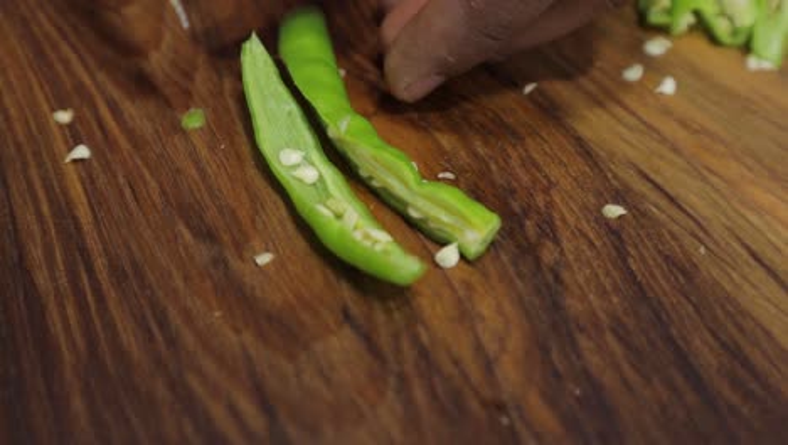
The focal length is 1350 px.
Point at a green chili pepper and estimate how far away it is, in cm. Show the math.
Pixel: (371, 149)
Opposite edges: (280, 31), (475, 257)
Apparent size = sqrt((475 - 280)^2 + (257 - 31)^2) = 298 px
Real size ≈ 7.0 cm
Depth = focal length * real size / apparent size = 1350 * 7.0 / 298 = 31.7 cm
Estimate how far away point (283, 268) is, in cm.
30.4
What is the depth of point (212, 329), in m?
0.29
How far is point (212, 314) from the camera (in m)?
0.29
